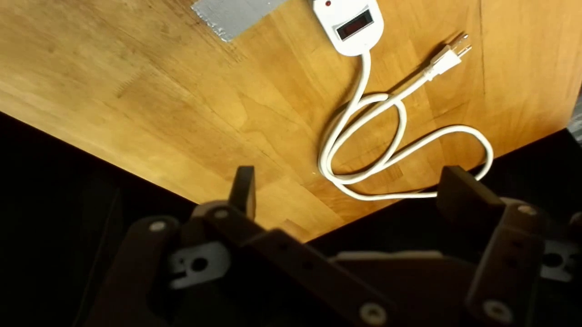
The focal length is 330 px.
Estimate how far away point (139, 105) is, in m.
0.355
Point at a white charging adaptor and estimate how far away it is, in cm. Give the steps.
Pixel: (350, 17)
Endpoints: (323, 28), (383, 28)
Size in the image = 383 - 323 = 60 px
True size ≈ 5.9 cm
Depth = focal length × true size / size in the image = 330 × 5.9 / 60 = 32.5 cm
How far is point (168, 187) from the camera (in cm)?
47.6
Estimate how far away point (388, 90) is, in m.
0.428
